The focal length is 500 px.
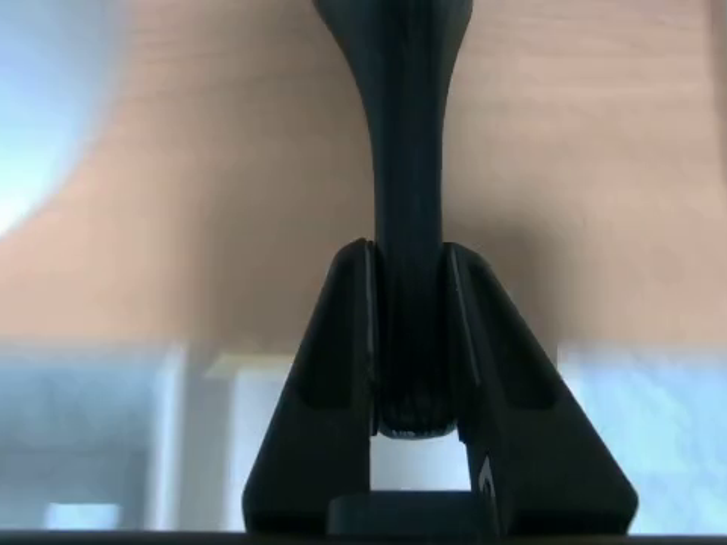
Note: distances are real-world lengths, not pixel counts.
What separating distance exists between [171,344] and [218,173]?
64mm

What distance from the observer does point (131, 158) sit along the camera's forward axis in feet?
0.608

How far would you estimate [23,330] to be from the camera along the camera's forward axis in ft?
0.595

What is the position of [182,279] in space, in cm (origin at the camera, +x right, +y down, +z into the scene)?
(-6.5, 0.3, 18.0)

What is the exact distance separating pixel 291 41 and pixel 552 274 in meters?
0.129

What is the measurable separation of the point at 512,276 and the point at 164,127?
0.453 ft

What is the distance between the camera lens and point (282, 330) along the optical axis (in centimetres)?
17.3

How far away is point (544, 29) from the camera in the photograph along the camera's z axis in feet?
0.611

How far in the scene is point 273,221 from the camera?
18.1 centimetres

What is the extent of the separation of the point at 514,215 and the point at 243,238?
3.80 inches

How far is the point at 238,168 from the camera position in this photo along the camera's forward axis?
0.185m

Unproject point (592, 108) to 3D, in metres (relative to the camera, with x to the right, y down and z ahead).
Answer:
(0.083, -0.059, 0.177)

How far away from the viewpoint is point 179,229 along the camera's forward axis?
18.3cm

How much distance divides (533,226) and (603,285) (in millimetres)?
30

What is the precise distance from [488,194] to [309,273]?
69 millimetres

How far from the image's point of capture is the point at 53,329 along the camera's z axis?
0.181m

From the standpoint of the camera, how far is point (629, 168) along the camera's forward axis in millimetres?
170

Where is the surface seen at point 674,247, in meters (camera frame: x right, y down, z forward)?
(0.104, -0.008, 0.164)
